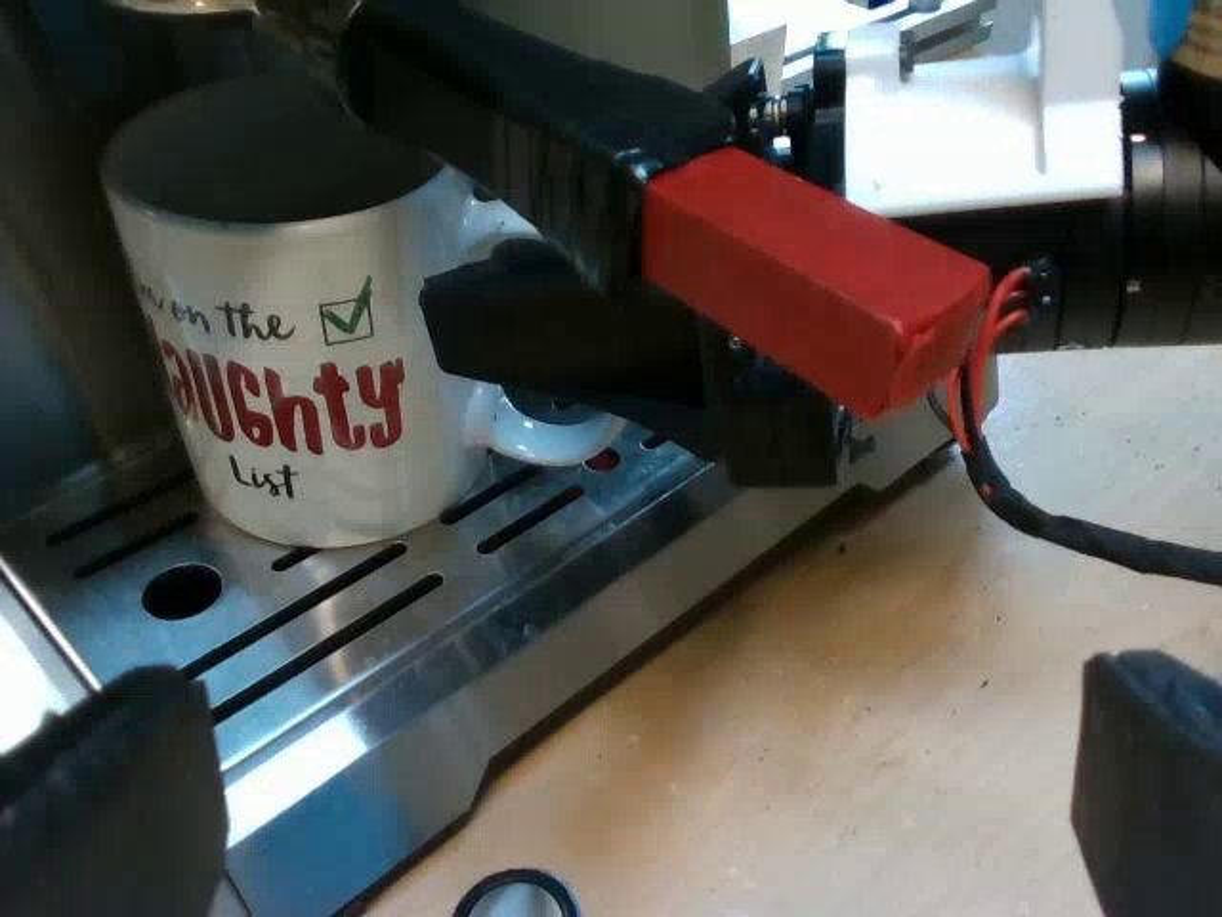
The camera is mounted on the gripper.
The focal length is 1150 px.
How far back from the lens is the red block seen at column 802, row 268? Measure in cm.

about 14.8 cm

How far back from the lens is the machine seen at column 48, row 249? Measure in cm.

about 28.2 cm

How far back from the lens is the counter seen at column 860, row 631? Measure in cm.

about 35.8 cm

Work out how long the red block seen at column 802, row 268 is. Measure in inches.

about 1.9 in

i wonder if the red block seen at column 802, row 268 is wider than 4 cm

no

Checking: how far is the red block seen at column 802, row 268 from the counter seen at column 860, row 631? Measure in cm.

about 22.8 cm

